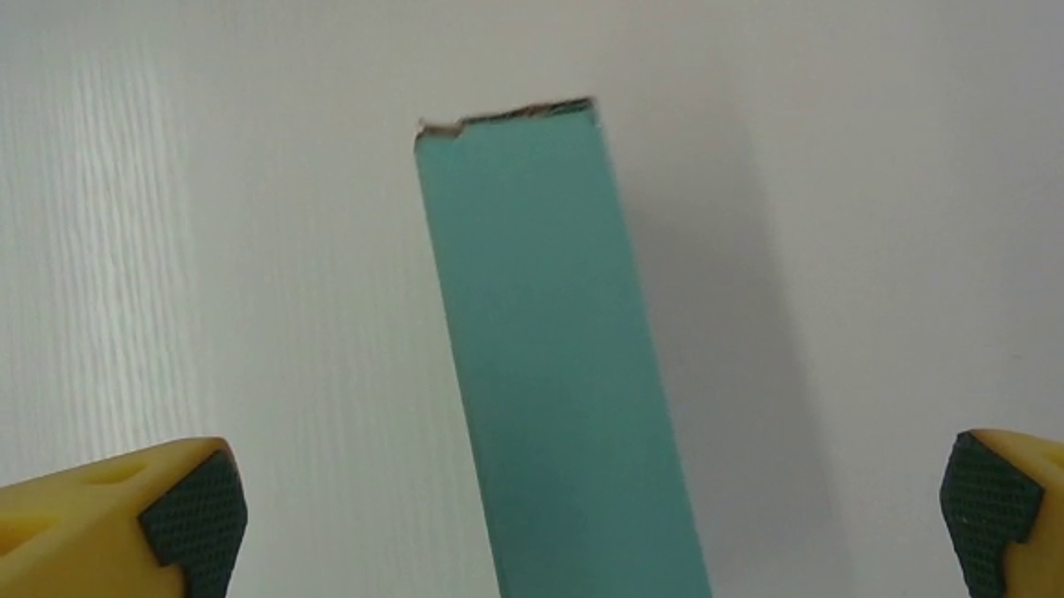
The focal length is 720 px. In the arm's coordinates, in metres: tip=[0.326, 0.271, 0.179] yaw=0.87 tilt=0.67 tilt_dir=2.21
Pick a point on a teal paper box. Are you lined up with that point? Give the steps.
Teal paper box: at (551, 362)
Going straight down, the gripper lands at: (555, 427)
Offset right in the image: about 0.000 m
Offset up in the image: about 0.013 m
Image right, in the arm's axes = (cos(yaw), sin(yaw)) = (cos(0.87), sin(0.87)) = (0.645, 0.764)
Image up, in the arm's axes = (-sin(yaw), cos(yaw)) = (-0.764, 0.645)
Move = offset right * image right + offset up * image up = 0.000 * (0.645, 0.764) + 0.013 * (-0.764, 0.645) = (-0.010, 0.008) m
New position = tip + move = (0.326, 0.271) + (-0.010, 0.008) = (0.316, 0.279) m
Length of the move = sqrt((-0.010)^2 + 0.008^2) = 0.013 m
Lined up (within 0.02 m)? 0.013 < 0.02, so yes
